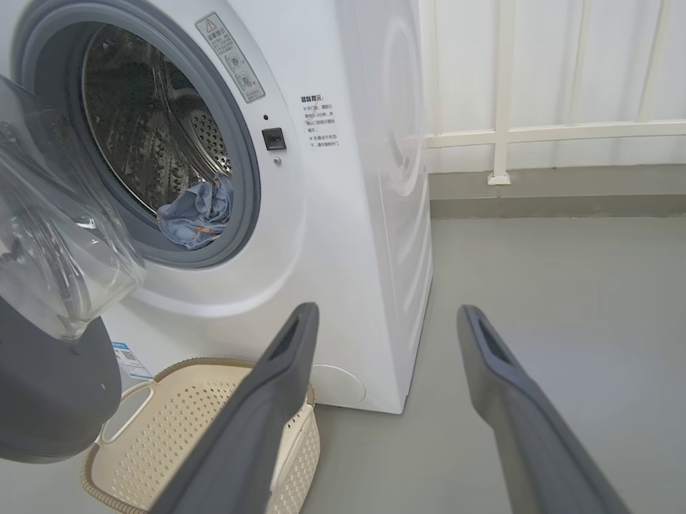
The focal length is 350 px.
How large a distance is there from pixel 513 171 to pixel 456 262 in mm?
390

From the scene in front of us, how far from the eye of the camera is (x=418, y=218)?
590 mm

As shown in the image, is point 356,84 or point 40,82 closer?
point 356,84

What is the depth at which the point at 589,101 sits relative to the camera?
2.800ft

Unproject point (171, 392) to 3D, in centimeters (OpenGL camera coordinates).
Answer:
(-26.7, -21.3, -57.0)

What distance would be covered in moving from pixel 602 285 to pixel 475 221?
0.387 metres

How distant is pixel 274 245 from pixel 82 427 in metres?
0.254

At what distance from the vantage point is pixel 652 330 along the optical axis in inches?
22.31

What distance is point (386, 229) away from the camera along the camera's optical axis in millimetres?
413

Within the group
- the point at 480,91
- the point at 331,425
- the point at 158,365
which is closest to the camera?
the point at 331,425

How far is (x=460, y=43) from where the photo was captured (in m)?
0.856

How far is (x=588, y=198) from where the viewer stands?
2.919ft

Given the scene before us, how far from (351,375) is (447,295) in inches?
13.87

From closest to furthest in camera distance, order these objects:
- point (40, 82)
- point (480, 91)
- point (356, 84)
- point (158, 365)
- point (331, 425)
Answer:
point (356, 84)
point (40, 82)
point (331, 425)
point (158, 365)
point (480, 91)

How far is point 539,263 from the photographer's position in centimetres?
80.8

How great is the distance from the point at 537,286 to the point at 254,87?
0.694 m

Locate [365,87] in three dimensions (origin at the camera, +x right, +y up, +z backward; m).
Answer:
(0.022, 0.165, -0.336)

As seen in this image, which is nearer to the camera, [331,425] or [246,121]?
[246,121]

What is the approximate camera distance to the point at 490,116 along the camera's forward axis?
36.40 inches

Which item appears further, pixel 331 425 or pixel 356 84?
pixel 331 425

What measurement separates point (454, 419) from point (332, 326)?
24.7 cm

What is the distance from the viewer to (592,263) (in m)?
0.766

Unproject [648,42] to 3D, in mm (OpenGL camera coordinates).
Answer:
(743, 526, -749)
